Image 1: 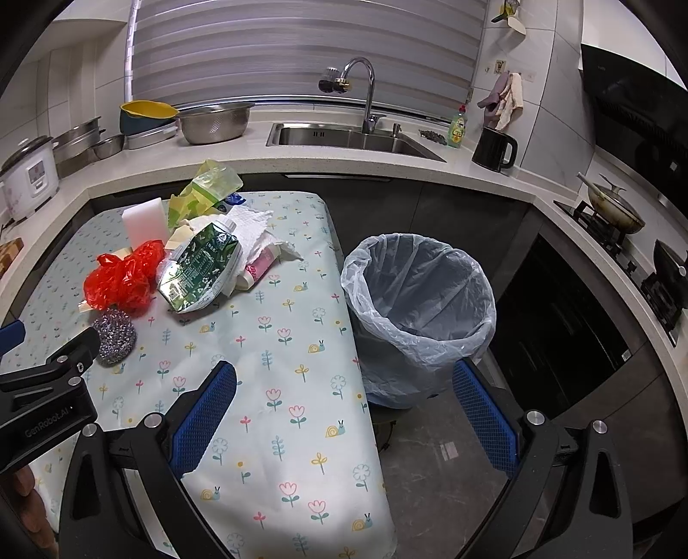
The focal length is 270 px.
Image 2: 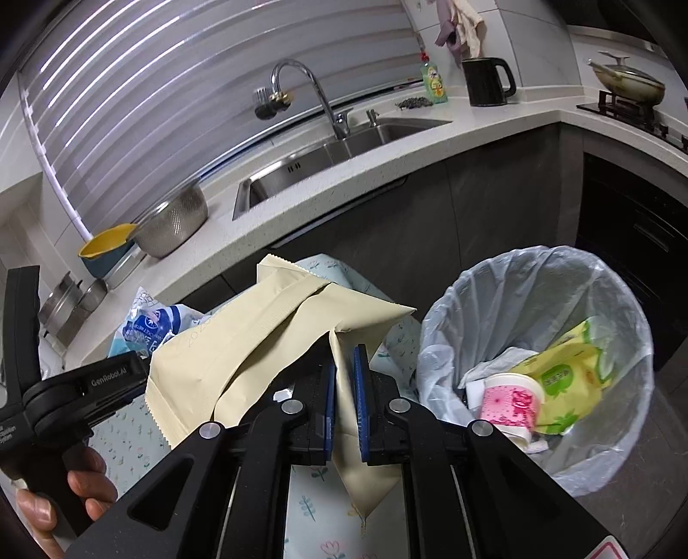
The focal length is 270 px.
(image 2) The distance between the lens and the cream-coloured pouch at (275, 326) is 12.7 cm.
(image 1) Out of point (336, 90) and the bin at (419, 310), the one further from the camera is point (336, 90).
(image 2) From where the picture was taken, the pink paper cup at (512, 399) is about 22.9 cm away.
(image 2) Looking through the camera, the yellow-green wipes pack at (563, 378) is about 22.1 cm away.
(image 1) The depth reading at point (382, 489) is 19.5 cm.
